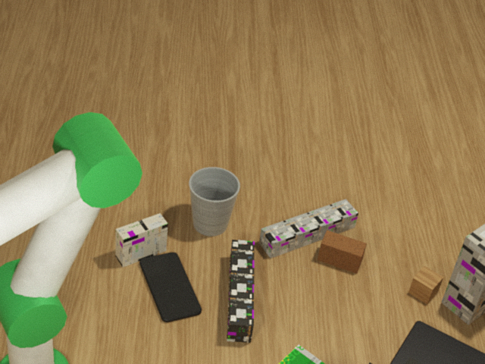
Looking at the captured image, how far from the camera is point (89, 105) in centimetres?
194.5

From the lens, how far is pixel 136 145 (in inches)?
73.40

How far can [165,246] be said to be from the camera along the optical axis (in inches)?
65.06

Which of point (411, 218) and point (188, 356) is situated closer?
point (188, 356)

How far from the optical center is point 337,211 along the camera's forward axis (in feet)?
5.652

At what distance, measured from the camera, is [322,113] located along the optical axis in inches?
78.75

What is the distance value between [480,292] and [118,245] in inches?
24.22

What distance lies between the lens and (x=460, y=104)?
207.2cm

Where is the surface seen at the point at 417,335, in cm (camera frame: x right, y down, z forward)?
(29.2, 25.7, 156.1)

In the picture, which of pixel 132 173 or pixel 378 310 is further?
pixel 378 310

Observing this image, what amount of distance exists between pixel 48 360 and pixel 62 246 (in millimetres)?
236

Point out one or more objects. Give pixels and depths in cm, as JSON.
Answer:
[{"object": "box", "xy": [241, 292], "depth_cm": 155.0}]

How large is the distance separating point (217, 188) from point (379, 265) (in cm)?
32.5

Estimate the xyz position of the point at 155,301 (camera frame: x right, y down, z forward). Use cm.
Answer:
(-14.6, 20.1, 156.7)

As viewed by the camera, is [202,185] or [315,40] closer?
[202,185]

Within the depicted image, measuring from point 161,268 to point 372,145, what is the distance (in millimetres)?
565

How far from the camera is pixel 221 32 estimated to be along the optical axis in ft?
7.188

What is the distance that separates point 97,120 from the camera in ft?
3.892
